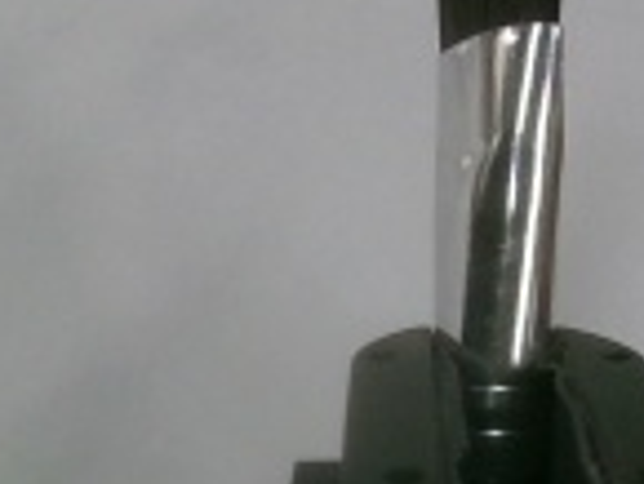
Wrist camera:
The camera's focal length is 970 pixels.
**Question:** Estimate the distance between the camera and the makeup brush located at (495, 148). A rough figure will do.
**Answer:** Around 3 inches.

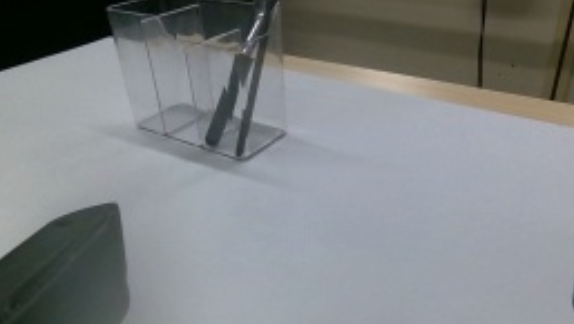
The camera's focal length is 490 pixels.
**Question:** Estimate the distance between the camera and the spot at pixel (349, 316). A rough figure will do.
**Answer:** Around 9 inches.

